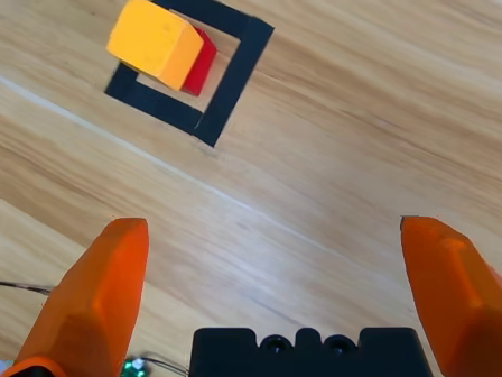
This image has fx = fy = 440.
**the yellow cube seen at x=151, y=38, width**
I'd put it at 2.1 in.

